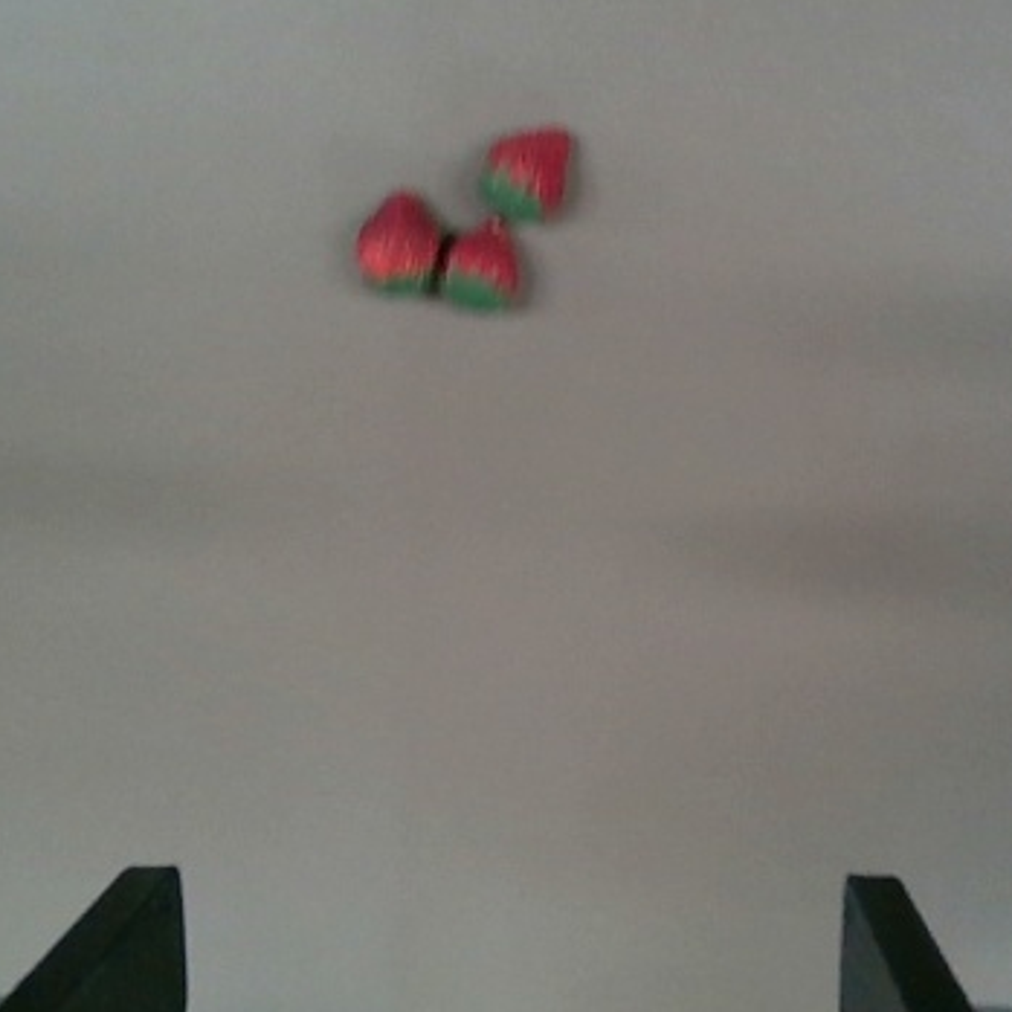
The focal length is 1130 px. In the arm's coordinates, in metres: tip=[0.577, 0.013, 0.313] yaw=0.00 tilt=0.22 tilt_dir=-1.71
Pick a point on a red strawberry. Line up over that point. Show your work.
Red strawberry: at (523, 178)
Going straight down, the gripper lands at: (586, 381)
Error right in the image ≈ -0.021 m
Error up in the image ≈ 0.083 m
Image right, in the arm's axes = (cos(yaw), sin(yaw)) = (cos(0.00), sin(0.00)) = (1.000, 0.000)
Image up, in the arm's axes = (-sin(yaw), cos(yaw)) = (0.000, 1.000)
Move = error right * image right + error up * image up = -0.021 * (1.000, 0.000) + 0.083 * (0.000, 1.000) = (-0.021, 0.083) m
New position = tip + move = (0.577, 0.013) + (-0.021, 0.083) = (0.556, 0.096) m
Length of the move = sqrt((-0.021)^2 + 0.083^2) = 0.086 m
Already lined up (within 0.02 m)? 0.086 >= 0.02, so no
